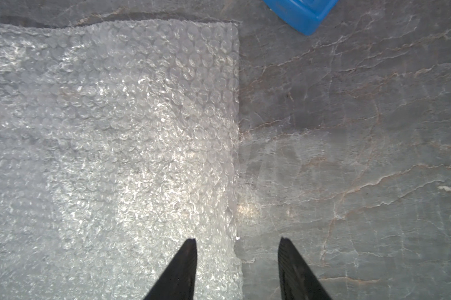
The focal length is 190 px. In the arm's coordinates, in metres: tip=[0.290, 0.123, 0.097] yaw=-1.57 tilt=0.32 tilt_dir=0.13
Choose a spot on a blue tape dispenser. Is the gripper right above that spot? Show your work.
Blue tape dispenser: at (304, 0)
Spot straight below the gripper: (240, 185)
Error right in the picture ~ 0.041 m
Error up in the picture ~ 0.131 m
Picture right, in the arm's axes = (cos(yaw), sin(yaw)) = (cos(-1.57), sin(-1.57)) = (0.001, -1.000)
Picture up, in the arm's axes = (-sin(yaw), cos(yaw)) = (1.000, 0.001)
Move = error right * picture right + error up * picture up = 0.041 * (0.001, -1.000) + 0.131 * (1.000, 0.001) = (0.131, -0.041) m
Goal = tip + move = (0.290, 0.123) + (0.131, -0.041) = (0.421, 0.082) m
Length of the move = sqrt(0.131**2 + (-0.041)**2) = 0.137 m
Lined up (within 0.02 m)? 0.137 >= 0.02, so no
